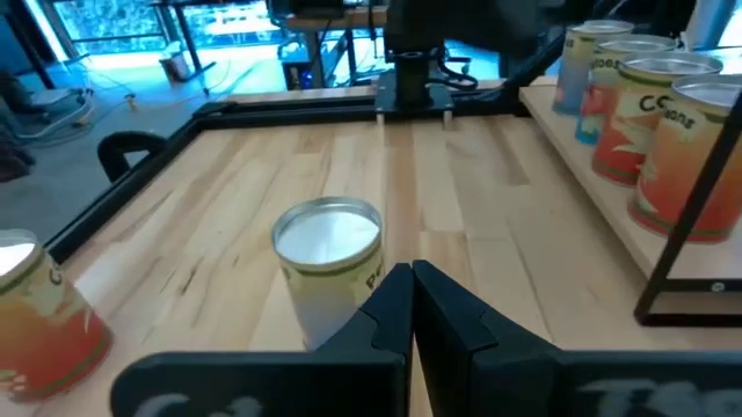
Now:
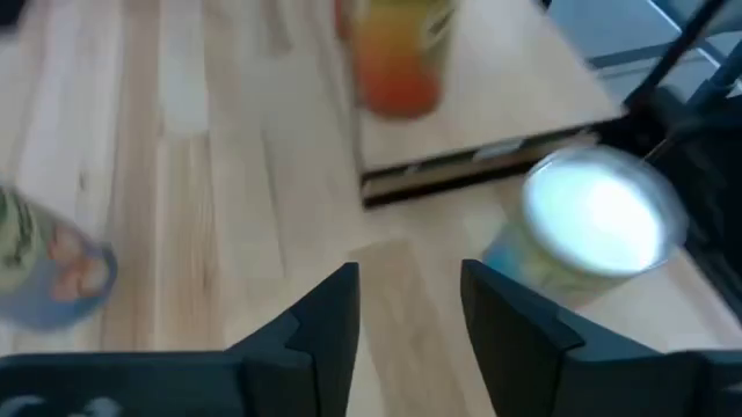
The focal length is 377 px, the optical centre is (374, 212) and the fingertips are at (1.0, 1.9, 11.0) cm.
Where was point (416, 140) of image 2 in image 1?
[720, 261]
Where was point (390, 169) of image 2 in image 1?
[692, 282]
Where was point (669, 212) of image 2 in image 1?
out of view
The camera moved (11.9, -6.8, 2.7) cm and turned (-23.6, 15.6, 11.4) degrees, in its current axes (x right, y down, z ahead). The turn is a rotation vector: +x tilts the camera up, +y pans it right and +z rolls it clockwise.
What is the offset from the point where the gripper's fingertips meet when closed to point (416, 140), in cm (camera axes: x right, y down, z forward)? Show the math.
Match in image 1: (720, 261)
Lens distortion: small
Corrected for the turn = (720, 261) rotated by (23.6, -15.6, -11.4) degrees = (568, 55)
Parallax in x = 568 - 416 = 152 px
Pixels from centre = 568 - 374 = 194 px
Depth = (focal length * move right - pixels from centre * move ahead) / parallax = (377 * 11.9 - 194 * 2.7) / 152 = (4486.3 - 523.8) / 152 = 3962.5 / 152 = 26.1 cm
Right of the camera = (x - centre x) * depth / focal length = (416 - 374) * 26.1 / 377 = 2.9 cm
Down from the camera = (y - centre y) * depth / focal length = (140 - 212) * 26.1 / 377 = -5.0 cm
Offset = (right, down, depth) - fingertips = (2.9, -5.0, 26.1) - (1.0, 1.9, 11.0) = (1.9, -6.9, 15.1) cm
Is that point where the fingertips would close? no
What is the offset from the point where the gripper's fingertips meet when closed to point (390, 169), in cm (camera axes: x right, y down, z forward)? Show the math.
Match in image 1: (692, 282)
Lens distortion: small
Corrected for the turn = (692, 282) rotated by (23.6, -15.6, -11.4) degrees = (546, 78)
Parallax in x = 546 - 390 = 156 px
Pixels from centre = 546 - 374 = 172 px
Depth = (focal length * move right - pixels from centre * move ahead) / parallax = (377 * 11.9 - 172 * 2.7) / 156 = (4486.3 - 464.4) / 156 = 4021.9 / 156 = 25.8 cm
Right of the camera = (x - centre x) * depth / focal length = (390 - 374) * 25.8 / 377 = 1.1 cm
Down from the camera = (y - centre y) * depth / focal length = (169 - 212) * 25.8 / 377 = -2.9 cm
Offset = (right, down, depth) - fingertips = (1.1, -2.9, 25.8) - (1.0, 1.9, 11.0) = (0.1, -4.8, 14.8) cm
Is that point where the fingertips would close? no
